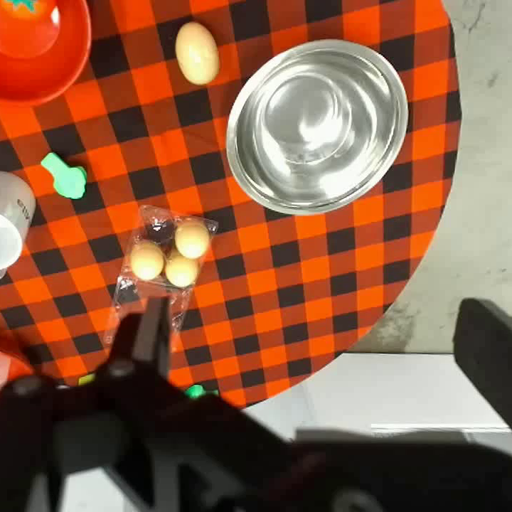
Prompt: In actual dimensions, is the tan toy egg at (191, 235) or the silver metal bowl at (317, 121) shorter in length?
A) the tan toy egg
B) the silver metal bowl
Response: A

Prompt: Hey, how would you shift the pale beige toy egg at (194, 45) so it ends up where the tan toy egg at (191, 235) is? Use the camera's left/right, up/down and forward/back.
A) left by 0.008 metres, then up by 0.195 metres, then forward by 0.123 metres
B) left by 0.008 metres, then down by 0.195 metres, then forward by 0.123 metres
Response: B

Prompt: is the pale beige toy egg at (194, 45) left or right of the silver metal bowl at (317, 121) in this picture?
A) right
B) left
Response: B

